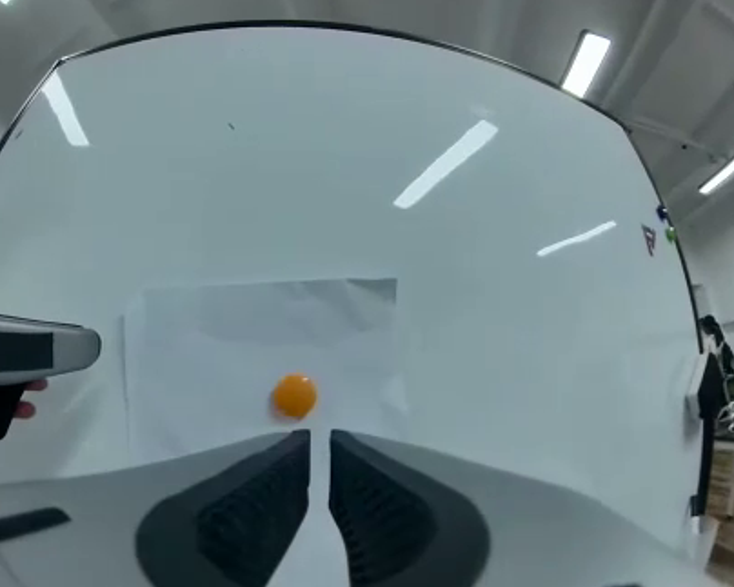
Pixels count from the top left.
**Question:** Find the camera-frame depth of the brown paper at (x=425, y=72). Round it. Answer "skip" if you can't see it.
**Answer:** skip

